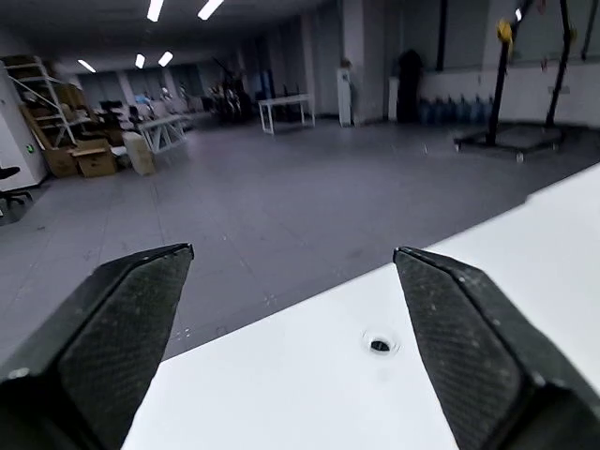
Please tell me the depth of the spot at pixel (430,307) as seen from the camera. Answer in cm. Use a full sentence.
The estimated depth of the spot at pixel (430,307) from the camera is 7.7 centimetres.

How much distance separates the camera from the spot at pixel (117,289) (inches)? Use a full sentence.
The z-distance from the camera to the spot at pixel (117,289) is 2.5 inches.

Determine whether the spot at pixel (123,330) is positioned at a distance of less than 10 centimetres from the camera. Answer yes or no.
Yes

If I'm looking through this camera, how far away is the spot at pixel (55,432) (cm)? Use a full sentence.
The depth of the spot at pixel (55,432) is 4.9 centimetres.

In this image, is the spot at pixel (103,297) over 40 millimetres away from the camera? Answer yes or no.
Yes

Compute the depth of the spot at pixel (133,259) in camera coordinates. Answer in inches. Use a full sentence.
From the lens, the spot at pixel (133,259) is about 2.9 inches away.

